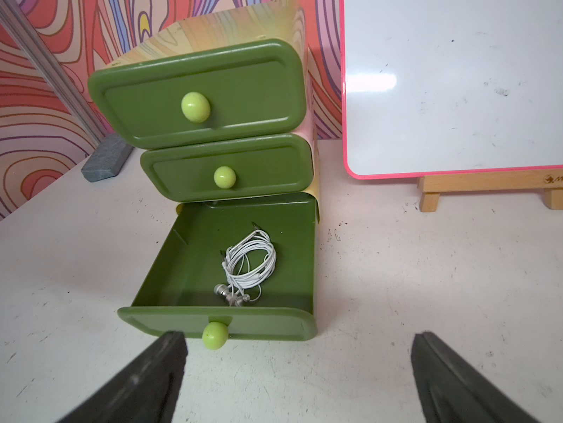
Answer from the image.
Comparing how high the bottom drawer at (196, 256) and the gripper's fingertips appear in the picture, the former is higher.
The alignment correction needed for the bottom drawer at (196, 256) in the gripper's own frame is 6 in to the left and 5 in down.
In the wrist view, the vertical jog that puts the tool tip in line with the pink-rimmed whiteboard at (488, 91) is 3 in up.
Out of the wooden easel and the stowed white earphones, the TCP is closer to the stowed white earphones.
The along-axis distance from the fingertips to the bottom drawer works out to 9 in.
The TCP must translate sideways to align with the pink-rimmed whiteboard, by 9 in to the right.
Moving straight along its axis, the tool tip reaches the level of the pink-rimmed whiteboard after 10 in.
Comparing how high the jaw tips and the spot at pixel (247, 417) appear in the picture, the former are higher.
